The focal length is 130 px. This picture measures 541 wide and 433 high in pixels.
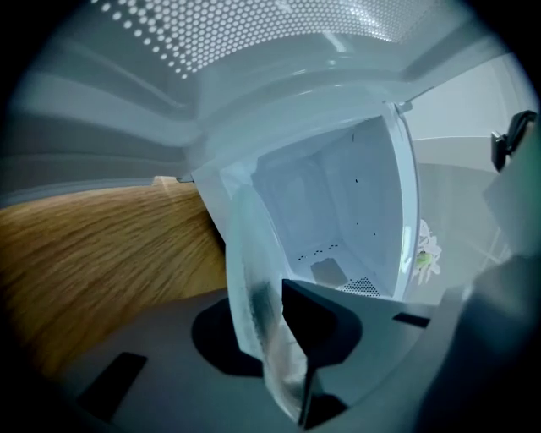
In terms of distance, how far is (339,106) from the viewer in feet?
0.240

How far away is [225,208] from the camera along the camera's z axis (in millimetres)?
116

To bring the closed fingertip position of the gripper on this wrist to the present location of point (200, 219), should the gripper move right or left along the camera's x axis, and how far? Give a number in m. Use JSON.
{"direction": "left", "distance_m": 0.085}

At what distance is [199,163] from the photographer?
0.090 metres

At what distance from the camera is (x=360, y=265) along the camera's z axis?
10.07 inches

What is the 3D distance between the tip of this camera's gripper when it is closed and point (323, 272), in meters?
0.233

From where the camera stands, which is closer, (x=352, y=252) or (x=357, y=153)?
(x=357, y=153)

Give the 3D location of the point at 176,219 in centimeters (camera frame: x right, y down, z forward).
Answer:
(-8.4, 0.1, 9.8)

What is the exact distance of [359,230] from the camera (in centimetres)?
26.7

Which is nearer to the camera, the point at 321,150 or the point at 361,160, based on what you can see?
the point at 361,160

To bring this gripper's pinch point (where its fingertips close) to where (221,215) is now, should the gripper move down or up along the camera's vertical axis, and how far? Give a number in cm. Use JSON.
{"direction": "up", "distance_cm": 5.6}

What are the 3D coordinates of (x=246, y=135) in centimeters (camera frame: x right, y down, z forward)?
(-1.8, -6.0, 8.3)

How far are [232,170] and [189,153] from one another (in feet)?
0.185

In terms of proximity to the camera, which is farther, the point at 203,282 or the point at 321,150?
the point at 321,150

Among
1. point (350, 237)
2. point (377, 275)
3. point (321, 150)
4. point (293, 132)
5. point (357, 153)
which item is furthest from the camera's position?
point (350, 237)

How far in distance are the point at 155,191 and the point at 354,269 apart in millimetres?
363

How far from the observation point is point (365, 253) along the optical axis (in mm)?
250

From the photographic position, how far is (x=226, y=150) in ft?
0.295

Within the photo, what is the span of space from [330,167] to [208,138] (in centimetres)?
28.9

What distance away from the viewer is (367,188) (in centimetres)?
18.5

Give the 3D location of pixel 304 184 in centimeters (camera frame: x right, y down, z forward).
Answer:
(9.2, -9.2, 34.1)

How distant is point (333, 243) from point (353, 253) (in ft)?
0.261

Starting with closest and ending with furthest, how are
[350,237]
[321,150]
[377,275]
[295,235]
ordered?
[377,275] < [321,150] < [350,237] < [295,235]

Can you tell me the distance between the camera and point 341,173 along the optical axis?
9.91 inches

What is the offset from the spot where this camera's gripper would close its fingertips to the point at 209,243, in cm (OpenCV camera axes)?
(-7.6, -2.6, 2.1)

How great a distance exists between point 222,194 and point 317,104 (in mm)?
104

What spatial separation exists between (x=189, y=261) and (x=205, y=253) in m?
0.024
